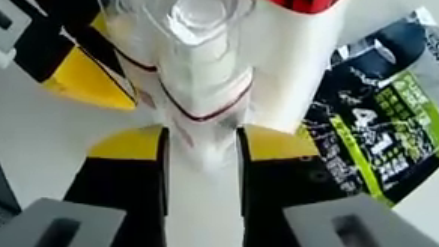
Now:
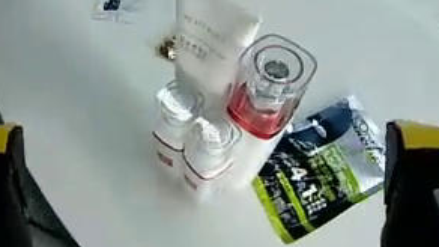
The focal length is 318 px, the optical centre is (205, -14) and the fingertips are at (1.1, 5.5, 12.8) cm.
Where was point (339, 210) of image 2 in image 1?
[425, 172]
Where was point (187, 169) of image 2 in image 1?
[170, 106]
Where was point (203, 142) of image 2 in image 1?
[184, 33]
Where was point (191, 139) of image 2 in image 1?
[165, 38]
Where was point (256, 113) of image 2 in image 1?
out of view
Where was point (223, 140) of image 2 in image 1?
[219, 19]
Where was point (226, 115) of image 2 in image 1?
out of view
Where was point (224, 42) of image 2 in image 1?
out of view
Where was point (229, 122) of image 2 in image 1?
out of view
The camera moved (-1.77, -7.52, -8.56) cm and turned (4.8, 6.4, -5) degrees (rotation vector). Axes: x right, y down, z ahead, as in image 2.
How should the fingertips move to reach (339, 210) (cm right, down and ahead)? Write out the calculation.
In image 1: (425, 172)
Lens distortion: too large to triangulate
Depth by eye ~ 22.1 cm
Right of the camera ~ 12.4 cm
Down from the camera ~ 20.8 cm
Offset = (right, down, depth) - fingertips = (12.4, 20.8, 22.1) - (1.1, 5.5, 12.8) = (11.3, 15.3, 9.3) cm
Between the fingers? no
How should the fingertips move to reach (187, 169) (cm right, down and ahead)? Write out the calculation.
In image 1: (170, 106)
Lens distortion: large, but it mostly cancels out here
With the camera's turn undone = (170, 106) rotated by (-4.8, -6.4, 5) degrees = (119, 135)
Disparity in x = 119 - 187 = -68 px
Pixels from centre = 119 - 205 = -86 px
Depth = (focal length * move right - pixels from centre * move ahead) / disparity = (318 * (-1.77) - (-86) * (-8.56)) / (-68) = (-562.86 - 736.16) / (-68) = -1299.02 / (-68) = 19.1 cm
Right of the camera ~ -1.3 cm
Down from the camera ~ 12.5 cm
Offset = (right, down, depth) - fingertips = (-1.3, 12.5, 19.1) - (1.1, 5.5, 12.8) = (-2.4, 7.0, 6.3) cm
Between the fingers? no
